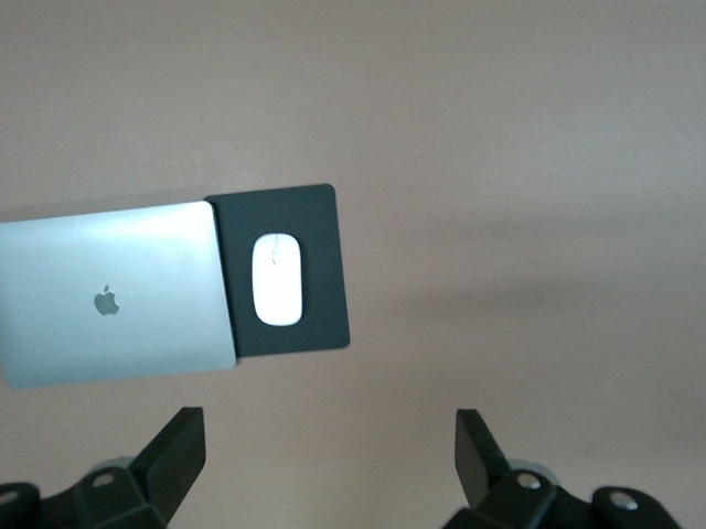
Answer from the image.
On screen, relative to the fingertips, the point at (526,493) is lower.
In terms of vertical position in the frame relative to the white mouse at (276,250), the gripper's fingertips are further down.
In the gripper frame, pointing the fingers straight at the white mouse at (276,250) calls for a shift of 8.6 cm left and 5.4 cm up.
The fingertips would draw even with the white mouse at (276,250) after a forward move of 35.4 cm.
